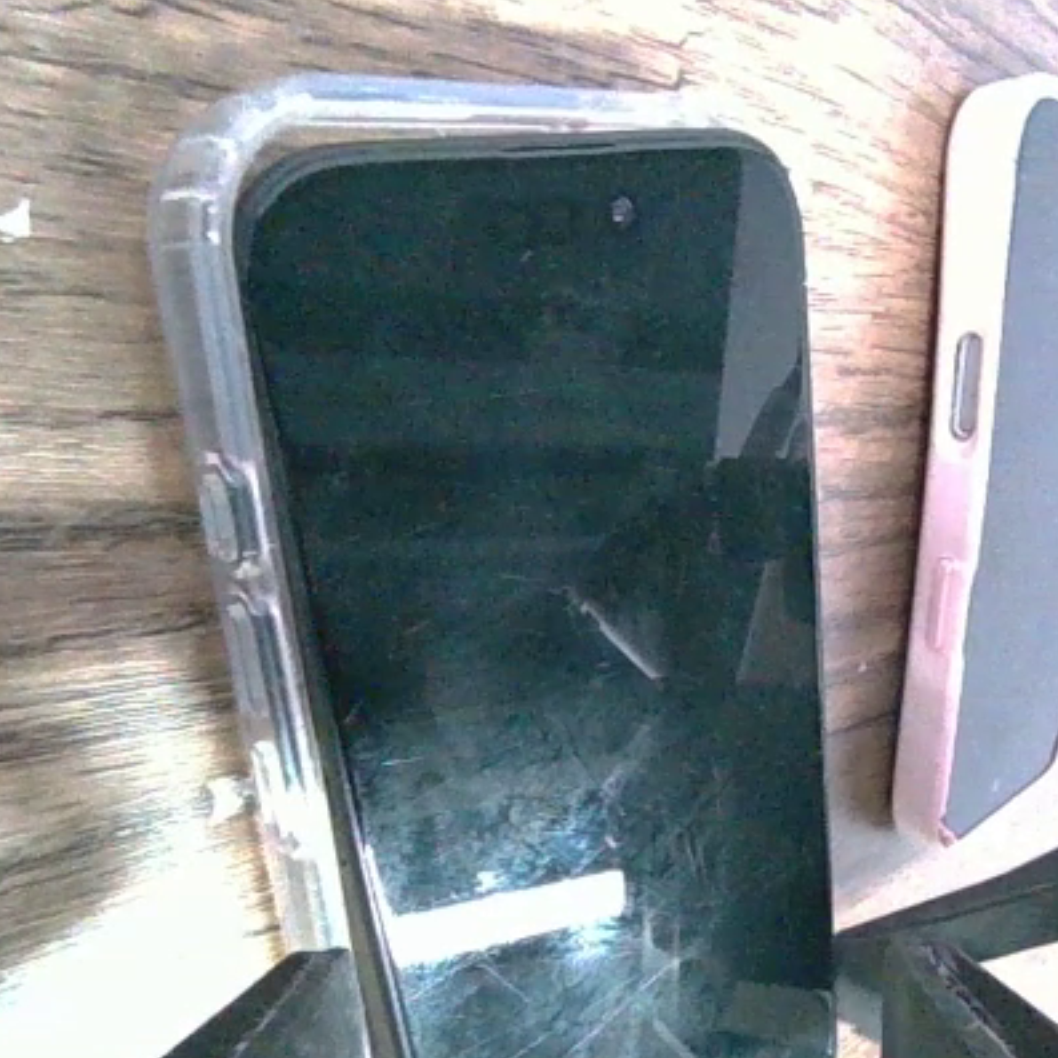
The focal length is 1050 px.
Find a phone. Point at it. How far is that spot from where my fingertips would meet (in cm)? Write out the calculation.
Where the fingertips would meet: pixel (622, 1008), depth ~ 9.5 cm
Phone: pixel (1046, 179), depth ~ 19.0 cm
Forward = object depth - fingertip depth = 19.0 - 9.5 = 9.5 cm
Right of the fingertips ~ 7.8 cm
Down from the fingertips ~ -11.7 cm
Total distance = sqrt(forward**2 + right**2 + down**2) = sqrt(9.5**2 + 7.8**2 + (-11.7)**2) = 17.0 cm
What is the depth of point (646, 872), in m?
0.131
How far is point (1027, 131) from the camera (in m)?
0.181
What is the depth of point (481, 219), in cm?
10.1
